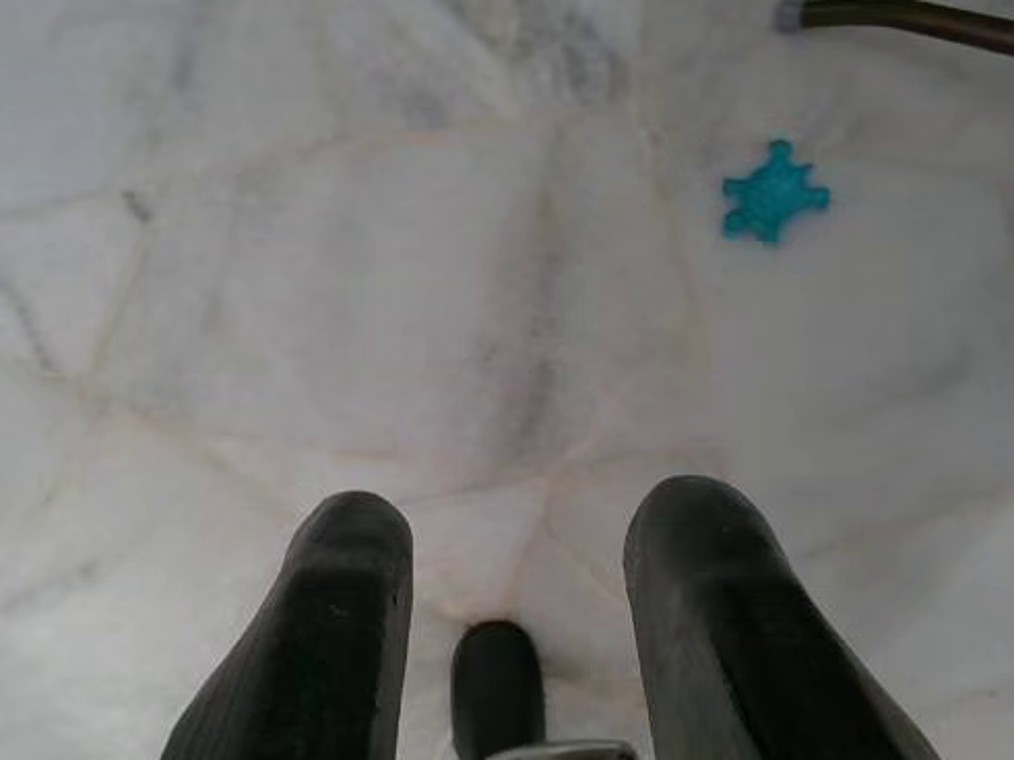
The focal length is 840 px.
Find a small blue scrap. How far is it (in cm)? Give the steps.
Position in the image: (773, 193)
Endpoints: (723, 231), (810, 166)
Size in pixels = sqrt((810 - 723)^2 + (231 - 166)^2) = 109 px
True size ≈ 9.3 cm
Distance from the camera = focal length * true size / size in pixels = 840 * 9.3 / 109 = 71.7 cm
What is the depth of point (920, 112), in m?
0.705
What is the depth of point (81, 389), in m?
0.665
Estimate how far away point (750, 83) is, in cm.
70.0
